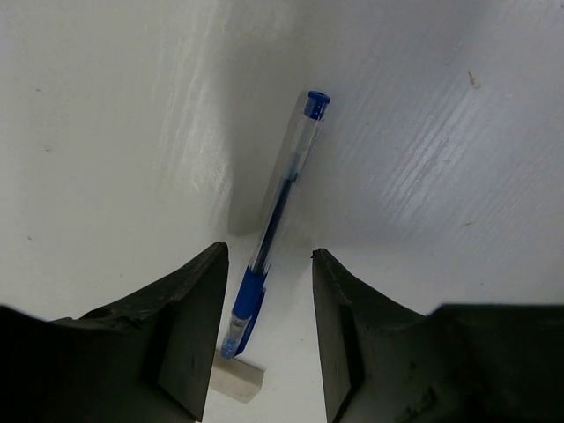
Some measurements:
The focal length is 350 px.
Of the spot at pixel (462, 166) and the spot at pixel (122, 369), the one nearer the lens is the spot at pixel (122, 369).
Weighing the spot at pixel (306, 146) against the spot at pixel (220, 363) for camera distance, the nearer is the spot at pixel (306, 146).
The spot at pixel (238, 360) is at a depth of 204 mm.
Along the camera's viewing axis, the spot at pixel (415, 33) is 111 mm out.
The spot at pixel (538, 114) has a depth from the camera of 119 mm.
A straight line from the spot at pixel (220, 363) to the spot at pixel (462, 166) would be 162 mm long.
